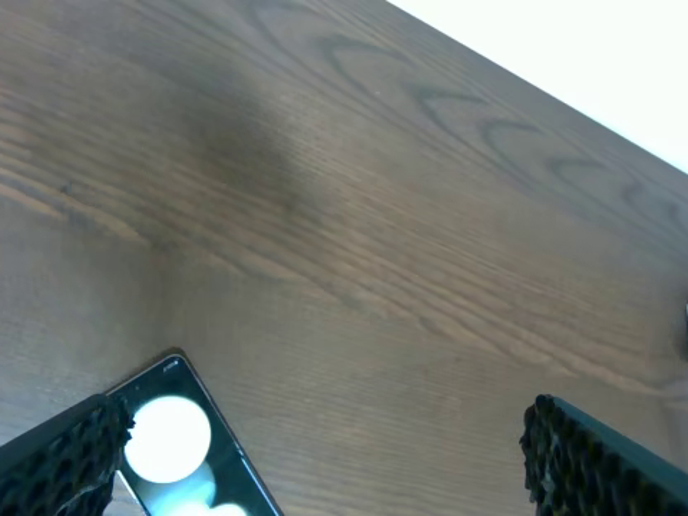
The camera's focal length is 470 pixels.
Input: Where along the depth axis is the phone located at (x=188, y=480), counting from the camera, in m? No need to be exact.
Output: 0.31m
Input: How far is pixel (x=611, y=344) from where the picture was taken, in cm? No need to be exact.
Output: 54cm
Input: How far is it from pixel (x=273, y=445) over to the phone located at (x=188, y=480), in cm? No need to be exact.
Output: 6cm
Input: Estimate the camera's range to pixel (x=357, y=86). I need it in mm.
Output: 470mm
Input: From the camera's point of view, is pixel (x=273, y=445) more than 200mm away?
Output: yes
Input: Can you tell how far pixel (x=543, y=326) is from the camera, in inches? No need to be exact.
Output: 20in
